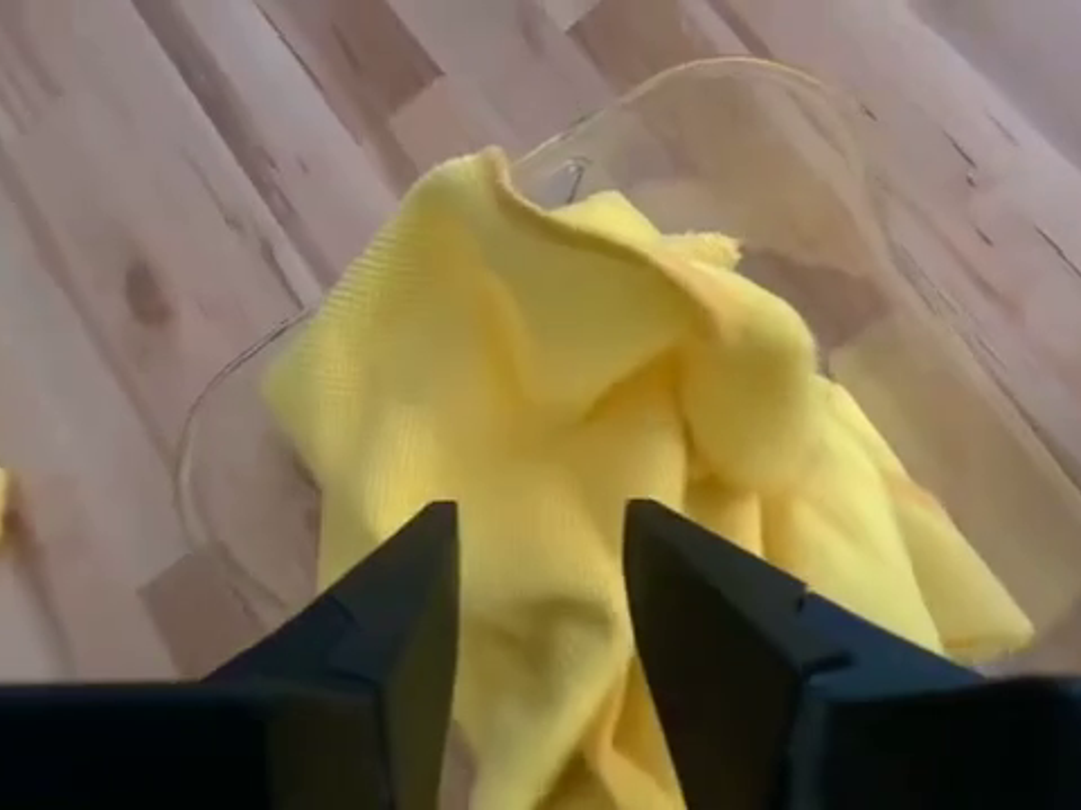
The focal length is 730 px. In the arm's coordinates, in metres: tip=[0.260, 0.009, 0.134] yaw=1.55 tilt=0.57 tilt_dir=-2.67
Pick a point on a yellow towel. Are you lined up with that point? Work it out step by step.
Yellow towel: at (541, 370)
Where the gripper would land: (586, 523)
Gap right in the image: about -0.009 m
Gap up in the image: about 0.031 m
Image right, in the arm's axes = (cos(yaw), sin(yaw)) = (cos(1.55), sin(1.55)) = (0.021, 1.000)
Image up, in the arm's axes = (-sin(yaw), cos(yaw)) = (-1.000, 0.021)
Move = gap right * image right + gap up * image up = -0.009 * (0.021, 1.000) + 0.031 * (-1.000, 0.021) = (-0.031, -0.008) m
Target = tip + move = (0.260, 0.009) + (-0.031, -0.008) = (0.229, 0.001) m
Distance to move = sqrt((-0.031)^2 + (-0.008)^2) = 0.032 m
Lined up (within 0.02 m)? 0.032 >= 0.02, so no
